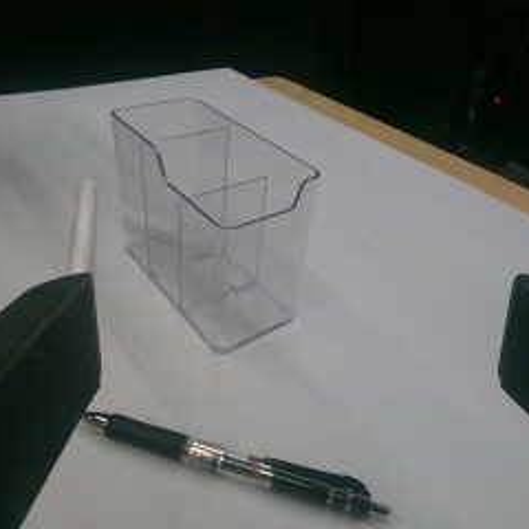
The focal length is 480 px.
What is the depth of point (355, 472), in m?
0.222
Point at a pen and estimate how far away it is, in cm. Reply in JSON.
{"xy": [327, 490], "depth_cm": 20.5}
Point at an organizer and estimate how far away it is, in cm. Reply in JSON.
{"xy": [217, 276], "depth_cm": 23.9}
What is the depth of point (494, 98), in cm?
198.1
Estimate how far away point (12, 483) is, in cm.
6.4
